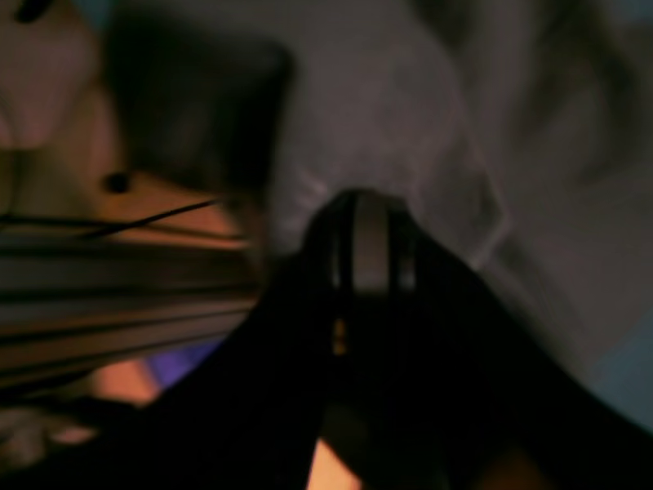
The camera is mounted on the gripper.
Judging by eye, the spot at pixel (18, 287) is 23.6 cm from the camera.
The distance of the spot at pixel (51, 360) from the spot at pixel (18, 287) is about 4.7 cm.
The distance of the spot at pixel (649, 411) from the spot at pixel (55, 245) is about 29.4 cm.
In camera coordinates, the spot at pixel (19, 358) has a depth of 24.2 cm.
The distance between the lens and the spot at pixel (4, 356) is 23.3 cm.
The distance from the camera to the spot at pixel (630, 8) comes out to 15.7 cm.
